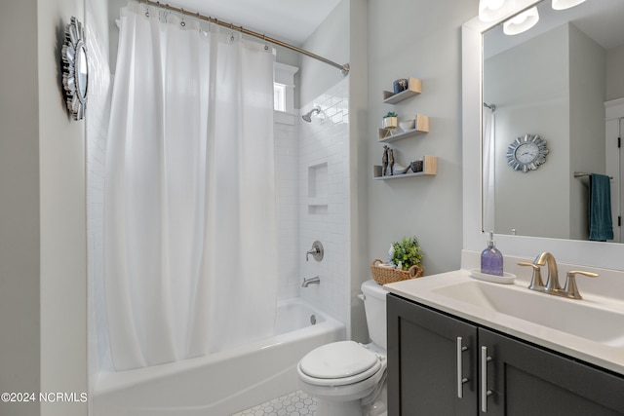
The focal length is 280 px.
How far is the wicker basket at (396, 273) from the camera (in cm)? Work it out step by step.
Opposite edges: (370, 266), (422, 275)
Actual size ≈ 30.5 cm
Size in the image = sqrt((422 - 370)^2 + (275 - 266)^2) = 53 px
Distance from the camera = focal length * actual size / size in the image = 280 * 30.5 / 53 = 161.1 cm
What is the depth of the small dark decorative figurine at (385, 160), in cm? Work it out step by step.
Opposite edges: (386, 144), (384, 176)
Actual size ≈ 20.3 cm
Size in the image = sqrt((386 - 384)^2 + (176 - 144)^2) = 32 px
Distance from the camera = focal length * actual size / size in the image = 280 * 20.3 / 32 = 177.6 cm
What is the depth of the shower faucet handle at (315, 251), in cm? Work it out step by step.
Opposite edges: (317, 240), (317, 261)
Actual size ≈ 18.6 cm
Size in the image = 261 - 240 = 21 px
Distance from the camera = focal length * actual size / size in the image = 280 * 18.6 / 21 = 248.0 cm
